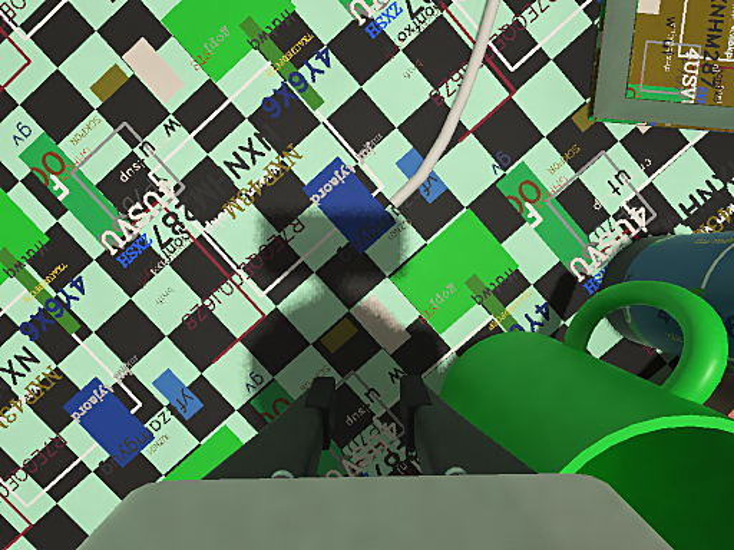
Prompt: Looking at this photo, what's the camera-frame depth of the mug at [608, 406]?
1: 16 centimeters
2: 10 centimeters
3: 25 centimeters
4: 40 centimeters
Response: 2

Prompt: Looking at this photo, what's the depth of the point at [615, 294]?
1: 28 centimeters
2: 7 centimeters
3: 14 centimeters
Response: 3

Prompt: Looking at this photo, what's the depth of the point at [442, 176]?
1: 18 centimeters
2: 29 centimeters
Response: 1

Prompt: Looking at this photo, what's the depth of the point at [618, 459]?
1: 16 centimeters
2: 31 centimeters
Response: 1

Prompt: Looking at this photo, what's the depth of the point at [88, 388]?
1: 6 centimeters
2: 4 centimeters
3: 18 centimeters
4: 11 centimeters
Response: 3

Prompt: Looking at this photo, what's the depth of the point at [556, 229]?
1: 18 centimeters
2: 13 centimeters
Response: 1

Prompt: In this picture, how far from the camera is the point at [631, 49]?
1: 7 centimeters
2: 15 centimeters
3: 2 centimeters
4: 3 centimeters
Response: 2

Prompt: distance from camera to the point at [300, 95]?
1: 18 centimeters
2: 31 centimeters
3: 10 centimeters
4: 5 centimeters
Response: 1

